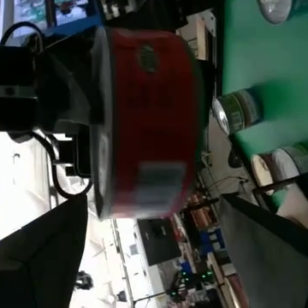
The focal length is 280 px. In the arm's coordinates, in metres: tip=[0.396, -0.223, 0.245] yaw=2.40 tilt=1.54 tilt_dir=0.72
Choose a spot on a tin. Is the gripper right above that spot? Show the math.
Tin: at (144, 120)
Where the gripper would land: (154, 204)
Offset right in the picture ≈ -0.034 m
Offset up in the picture ≈ 0.011 m
Picture right, in the arm's axes = (cos(yaw), sin(yaw)) = (cos(2.40), sin(2.40)) = (-0.737, 0.675)
Picture up, in the arm's axes = (-sin(yaw), cos(yaw)) = (-0.675, -0.737)
Move = offset right · picture right + offset up · picture up = -0.034 · (-0.737, 0.675) + 0.011 · (-0.675, -0.737) = (0.018, -0.031) m
Goal = tip + move = (0.396, -0.223) + (0.018, -0.031) = (0.414, -0.254) m
Length of the move = √(0.018² + (-0.031)²) = 0.036 m
Lined up (within 0.02 m)? 0.036 ≥ 0.02, so no
